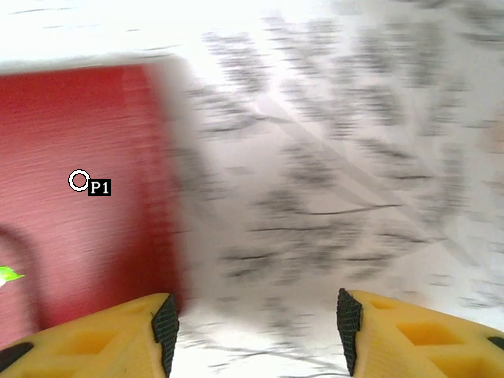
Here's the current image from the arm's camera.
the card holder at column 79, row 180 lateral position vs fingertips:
Left 1.9 inches.
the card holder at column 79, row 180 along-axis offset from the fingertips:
0.3 inches.
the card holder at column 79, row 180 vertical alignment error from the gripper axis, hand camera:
Up 1.5 inches.
